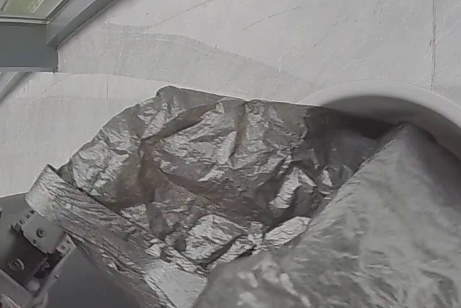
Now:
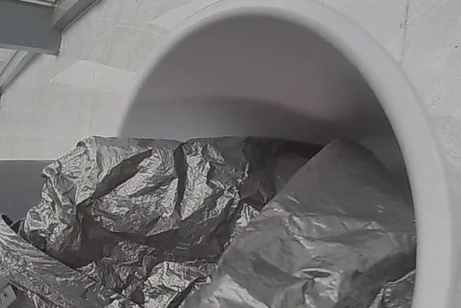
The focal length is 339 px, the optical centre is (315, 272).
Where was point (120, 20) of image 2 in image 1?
[129, 32]
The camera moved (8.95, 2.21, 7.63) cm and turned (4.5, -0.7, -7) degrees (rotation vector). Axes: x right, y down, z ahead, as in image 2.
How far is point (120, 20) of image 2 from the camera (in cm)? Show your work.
Match in image 1: (129, 32)
Lens distortion: too large to triangulate
Depth ≈ 59.6 cm
